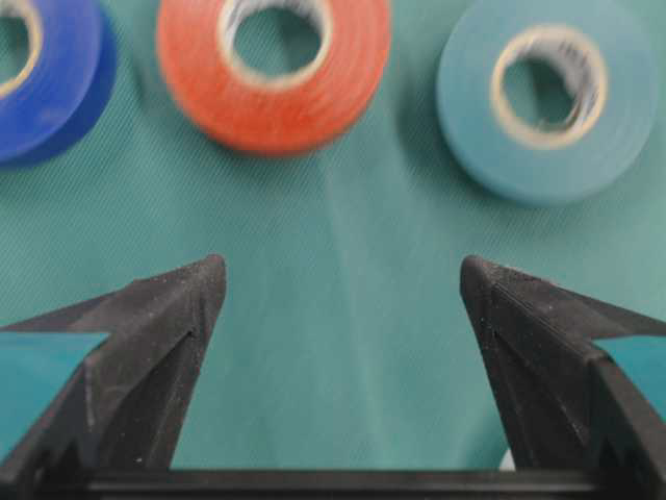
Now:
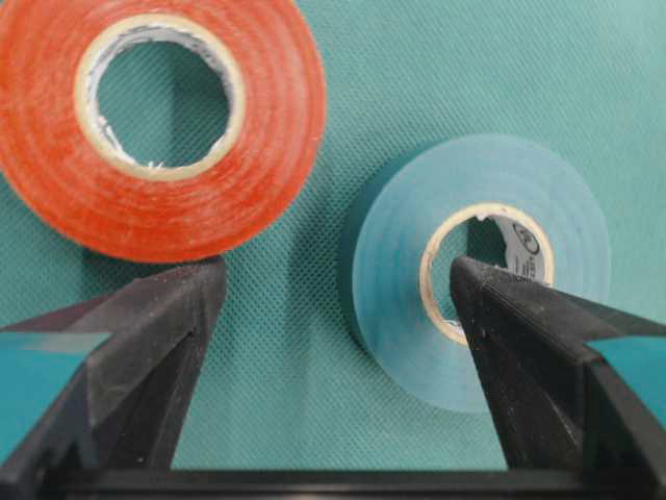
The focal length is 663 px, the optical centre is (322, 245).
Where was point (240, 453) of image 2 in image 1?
[402, 290]
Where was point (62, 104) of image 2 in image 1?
[213, 58]
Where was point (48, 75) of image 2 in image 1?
[195, 44]
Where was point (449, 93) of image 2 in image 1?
out of view
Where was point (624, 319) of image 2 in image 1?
on the gripper
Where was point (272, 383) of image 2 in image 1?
[409, 231]
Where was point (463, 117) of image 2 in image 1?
out of view
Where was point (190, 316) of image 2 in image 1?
on the gripper
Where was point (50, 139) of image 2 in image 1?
[207, 83]
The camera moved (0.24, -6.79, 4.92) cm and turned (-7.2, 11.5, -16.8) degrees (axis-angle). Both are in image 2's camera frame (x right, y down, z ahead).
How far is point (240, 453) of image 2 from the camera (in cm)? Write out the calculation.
Same point in image 1: (402, 290)
Lens distortion: small
Corrected for the turn = (402, 290) rotated by (7.2, -11.5, 16.8) degrees = (266, 209)
Shift in y = 209 − 453 = -244 px
Pixels from centre = 209 − 245 = -36 px
Depth = (focal length × move down − pixels from centre × move ahead) / shift = (663 × (-6.79) − (-36) × 4.92) / (-244) = (-4501.77 − (-177.12)) / (-244) = -4324.65 / (-244) = 17.7 cm
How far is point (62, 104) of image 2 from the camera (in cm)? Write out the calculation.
Same point in image 1: (213, 58)
Lens distortion: small
Corrected for the turn = (213, 58) rotated by (7.2, -11.5, 16.8) degrees = (142, -93)
Shift in y = -93 − 104 = -197 px
Pixels from centre = -93 − 245 = -338 px
Depth = (focal length × move down − pixels from centre × move ahead) / shift = (663 × (-6.79) − (-338) × 4.92) / (-197) = (-4501.77 − (-1662.96)) / (-197) = -2838.81 / (-197) = 14.4 cm
